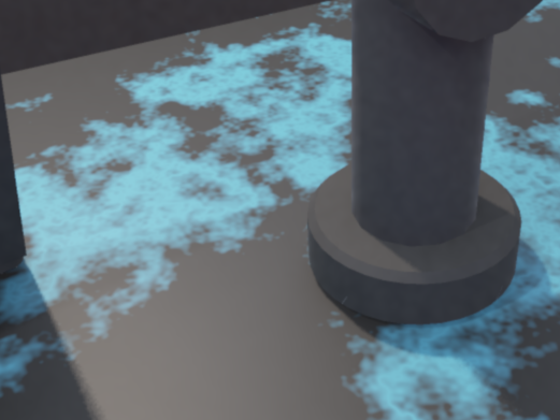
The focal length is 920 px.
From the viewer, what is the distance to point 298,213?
21.42 inches

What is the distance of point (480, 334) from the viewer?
0.459m

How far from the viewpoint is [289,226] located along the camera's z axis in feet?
1.754

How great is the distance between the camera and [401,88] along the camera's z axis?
409 millimetres

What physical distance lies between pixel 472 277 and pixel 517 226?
0.147ft

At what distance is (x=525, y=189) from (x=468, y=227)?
0.100 metres

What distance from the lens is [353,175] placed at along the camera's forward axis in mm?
469

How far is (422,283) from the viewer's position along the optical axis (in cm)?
44.5

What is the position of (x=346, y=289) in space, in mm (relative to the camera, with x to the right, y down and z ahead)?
(34, 40, 466)

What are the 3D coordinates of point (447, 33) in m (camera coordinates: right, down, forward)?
(0.068, -0.071, 0.369)

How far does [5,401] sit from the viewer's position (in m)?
0.440

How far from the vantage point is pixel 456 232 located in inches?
18.23

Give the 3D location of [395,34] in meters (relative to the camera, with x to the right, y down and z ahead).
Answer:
(0.050, -0.075, 0.395)

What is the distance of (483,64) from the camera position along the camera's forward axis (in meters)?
0.413
